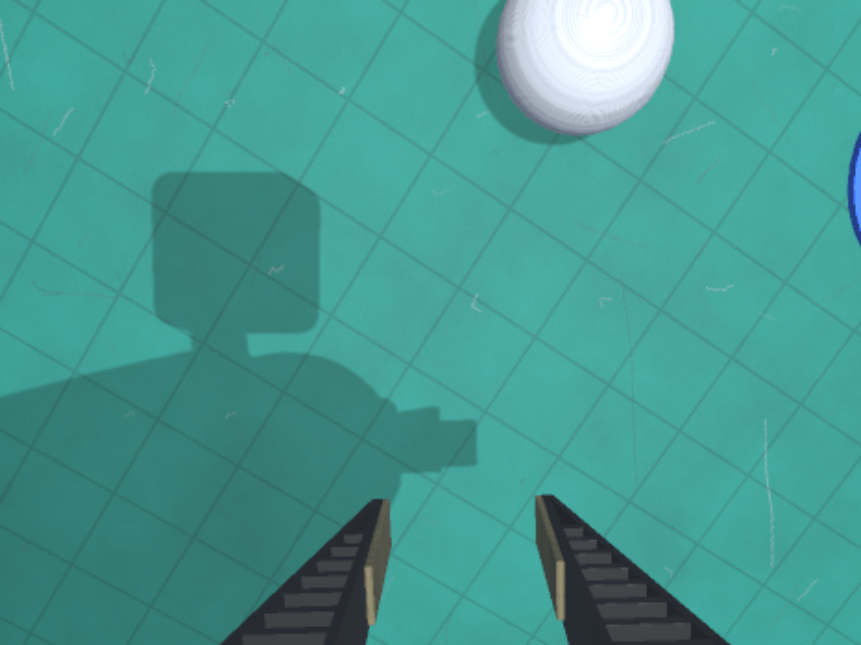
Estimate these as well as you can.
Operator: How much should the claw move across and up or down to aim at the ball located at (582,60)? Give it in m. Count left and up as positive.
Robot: -0.036, +0.112
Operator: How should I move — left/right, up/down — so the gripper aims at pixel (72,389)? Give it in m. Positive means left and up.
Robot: +0.151, +0.003
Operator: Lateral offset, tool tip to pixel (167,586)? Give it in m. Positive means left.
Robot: +0.121
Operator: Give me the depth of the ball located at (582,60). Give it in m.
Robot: 0.186
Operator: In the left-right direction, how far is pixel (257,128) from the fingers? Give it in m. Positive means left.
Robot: +0.075
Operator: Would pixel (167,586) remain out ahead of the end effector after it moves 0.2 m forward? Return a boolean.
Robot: false
